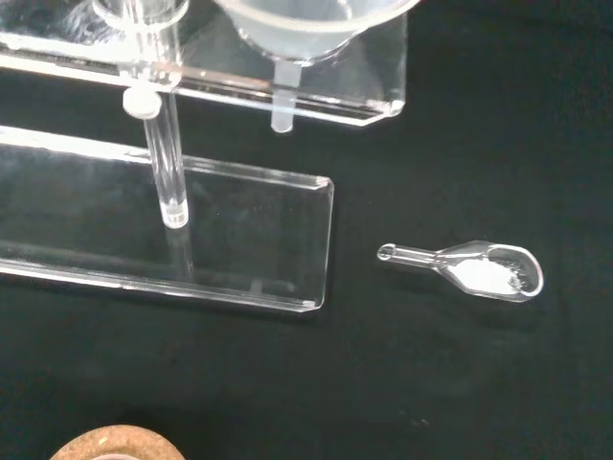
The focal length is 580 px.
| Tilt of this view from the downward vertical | 28° |
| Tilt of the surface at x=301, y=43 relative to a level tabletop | 61° |
